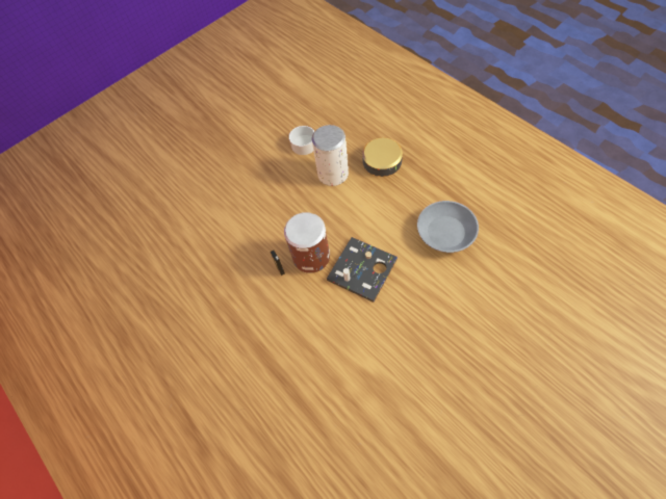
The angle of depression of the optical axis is 61 deg.
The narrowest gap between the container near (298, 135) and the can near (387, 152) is 113 mm.
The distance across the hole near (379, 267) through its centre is 26 mm.
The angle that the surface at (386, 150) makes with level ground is 0 deg.
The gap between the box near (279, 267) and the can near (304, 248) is 24 mm.
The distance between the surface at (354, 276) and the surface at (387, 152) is 287 mm.
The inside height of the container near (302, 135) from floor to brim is 28 mm.
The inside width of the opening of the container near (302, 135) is 56 mm.
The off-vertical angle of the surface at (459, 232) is 88 deg.
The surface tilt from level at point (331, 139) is 0 deg.
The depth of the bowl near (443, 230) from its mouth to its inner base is 23 mm.
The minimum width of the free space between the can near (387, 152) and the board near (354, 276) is 161 mm.
